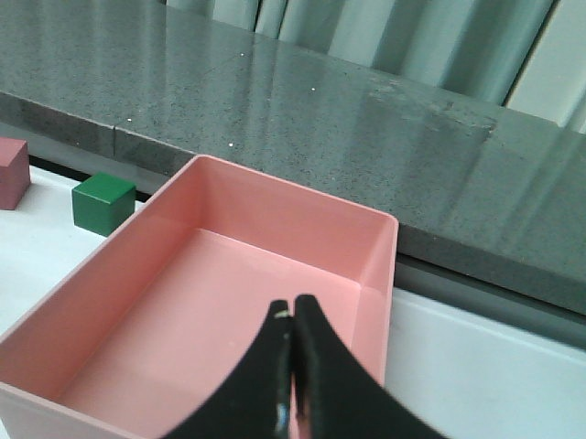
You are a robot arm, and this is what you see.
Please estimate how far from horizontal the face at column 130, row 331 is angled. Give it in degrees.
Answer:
1 degree
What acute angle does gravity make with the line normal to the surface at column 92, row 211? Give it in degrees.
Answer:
89 degrees
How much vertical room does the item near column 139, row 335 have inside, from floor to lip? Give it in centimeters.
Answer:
9.3 cm
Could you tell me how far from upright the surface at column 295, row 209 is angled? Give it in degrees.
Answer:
2 degrees
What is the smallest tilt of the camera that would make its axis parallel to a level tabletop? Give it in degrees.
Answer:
35 degrees
